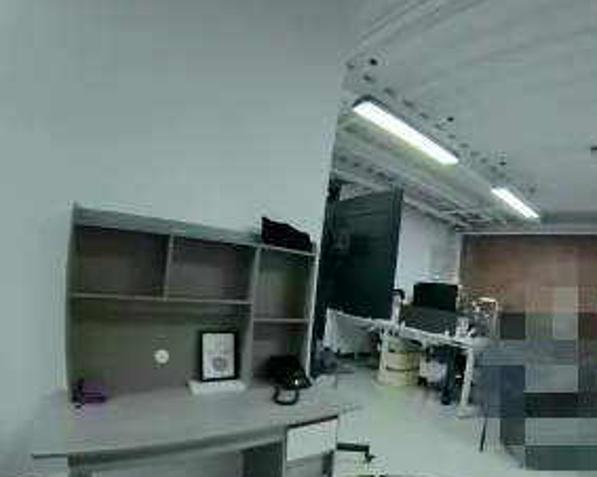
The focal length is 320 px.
depth of point (x=252, y=172): 1.36 metres
depth to point (x=555, y=49): 1.65 metres
point (x=102, y=273) or point (x=458, y=64) nearer camera: point (x=102, y=273)
farther from viewpoint point (x=370, y=359) vs point (x=547, y=47): point (x=370, y=359)
point (x=349, y=300) distance from lens: 1.81 metres
straight-line distance point (x=370, y=359) to point (x=555, y=49): 4.38 metres
